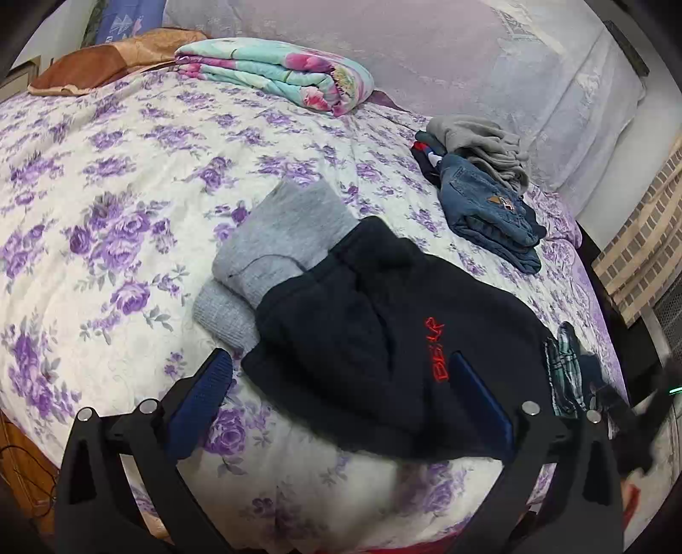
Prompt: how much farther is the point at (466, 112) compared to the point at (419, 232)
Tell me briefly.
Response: Close to 38.0 cm.

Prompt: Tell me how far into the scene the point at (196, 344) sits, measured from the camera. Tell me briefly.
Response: 10.0 cm.

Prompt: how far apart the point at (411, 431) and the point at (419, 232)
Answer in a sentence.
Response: It comes to 22.5 cm.

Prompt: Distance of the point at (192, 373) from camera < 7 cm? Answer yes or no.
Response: No

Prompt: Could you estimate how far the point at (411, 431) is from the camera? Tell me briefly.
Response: Maybe 11.0 cm.

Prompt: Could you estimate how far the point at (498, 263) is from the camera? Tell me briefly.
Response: Around 33.8 cm.

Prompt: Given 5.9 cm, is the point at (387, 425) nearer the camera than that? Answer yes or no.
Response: No

